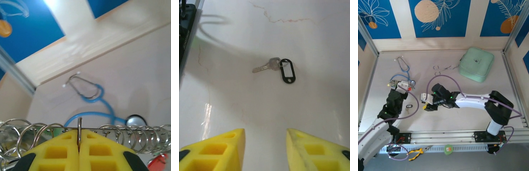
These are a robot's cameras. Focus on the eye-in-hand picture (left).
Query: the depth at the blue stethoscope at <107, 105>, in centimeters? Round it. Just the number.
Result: 36
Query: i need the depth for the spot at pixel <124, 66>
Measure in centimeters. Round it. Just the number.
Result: 45
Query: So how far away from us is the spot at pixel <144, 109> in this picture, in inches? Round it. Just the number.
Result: 12
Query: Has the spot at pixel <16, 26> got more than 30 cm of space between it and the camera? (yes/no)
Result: Yes.
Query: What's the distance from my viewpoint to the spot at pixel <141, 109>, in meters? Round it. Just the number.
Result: 0.31
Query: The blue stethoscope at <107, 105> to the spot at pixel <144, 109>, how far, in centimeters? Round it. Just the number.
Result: 9
